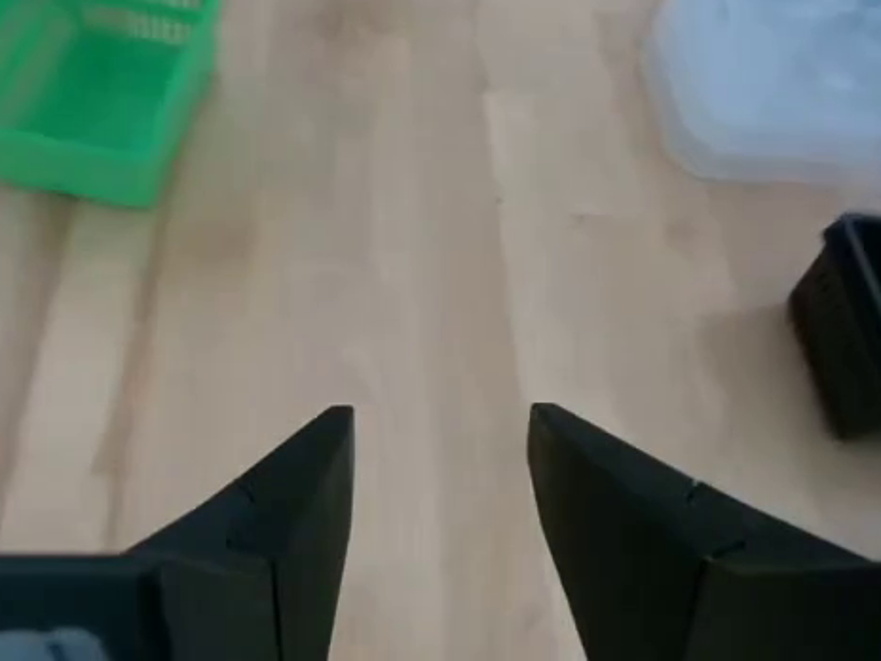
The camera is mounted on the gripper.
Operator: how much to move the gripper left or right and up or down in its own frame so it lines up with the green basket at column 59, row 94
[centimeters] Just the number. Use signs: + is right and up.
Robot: -20.1, 5.6
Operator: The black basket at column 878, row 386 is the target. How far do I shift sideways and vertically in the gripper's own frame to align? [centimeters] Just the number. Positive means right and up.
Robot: 21.6, -6.9
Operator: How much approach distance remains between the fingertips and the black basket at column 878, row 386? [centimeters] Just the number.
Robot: 15.5
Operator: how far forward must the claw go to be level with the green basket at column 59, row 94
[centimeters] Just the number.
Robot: 29.2
